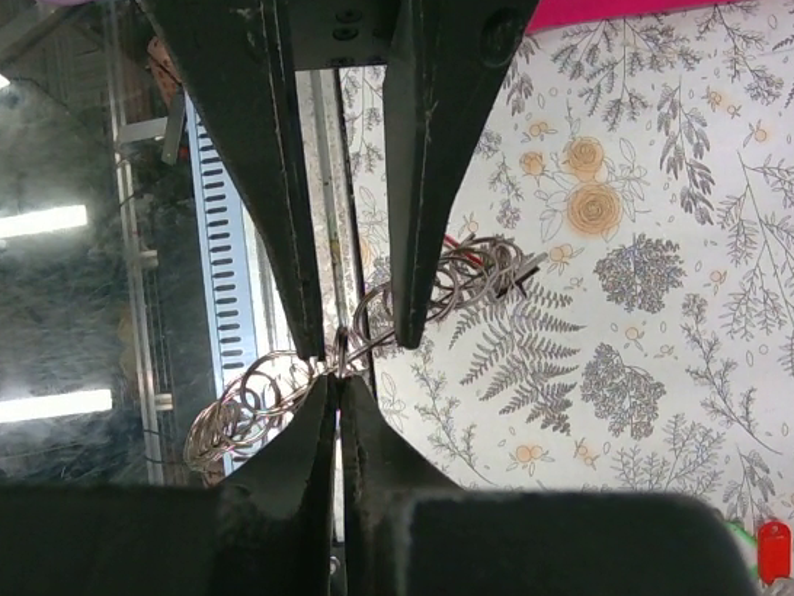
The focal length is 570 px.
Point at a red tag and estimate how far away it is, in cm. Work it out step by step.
Position in the image: (772, 532)
Opposite edges: (775, 521), (775, 579)
Apparent span = 579 - 521 = 58 px
Real span ≈ 4.1 cm
Distance = focal length · real span / apparent span = 570 · 4.1 / 58 = 40.3 cm
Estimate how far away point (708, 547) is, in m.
0.03
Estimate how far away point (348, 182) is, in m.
0.46
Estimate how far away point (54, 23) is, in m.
0.51
